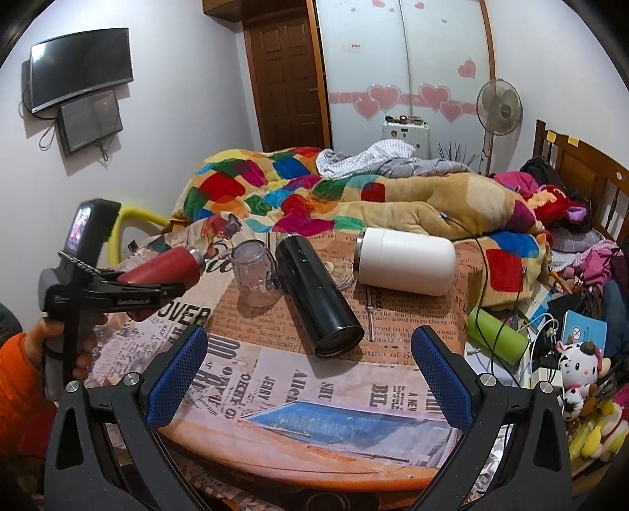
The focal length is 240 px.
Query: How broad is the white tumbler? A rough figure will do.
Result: roughly 81 mm
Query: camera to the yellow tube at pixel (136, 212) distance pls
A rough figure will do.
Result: roughly 1226 mm
